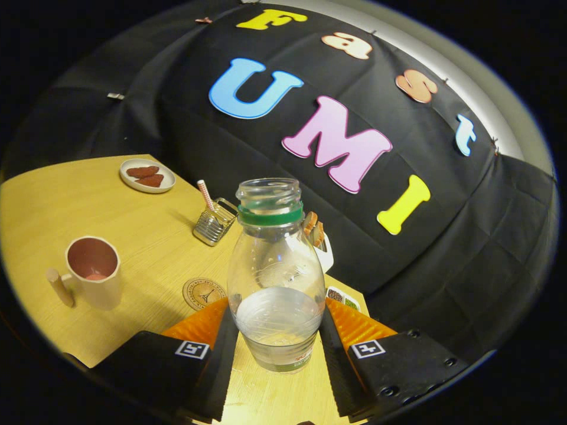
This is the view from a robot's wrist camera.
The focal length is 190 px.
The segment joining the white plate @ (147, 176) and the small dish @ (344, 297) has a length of 0.807 m.
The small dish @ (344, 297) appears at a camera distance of 0.555 m.
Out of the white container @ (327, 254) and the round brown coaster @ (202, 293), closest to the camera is the round brown coaster.
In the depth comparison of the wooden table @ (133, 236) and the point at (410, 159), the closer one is the wooden table @ (133, 236).
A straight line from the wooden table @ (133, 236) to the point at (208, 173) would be 0.428 m long.
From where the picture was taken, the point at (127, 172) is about 0.476 m away.
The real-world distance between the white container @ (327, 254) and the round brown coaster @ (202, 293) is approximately 0.281 m.
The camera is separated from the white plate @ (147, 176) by 0.533 m.
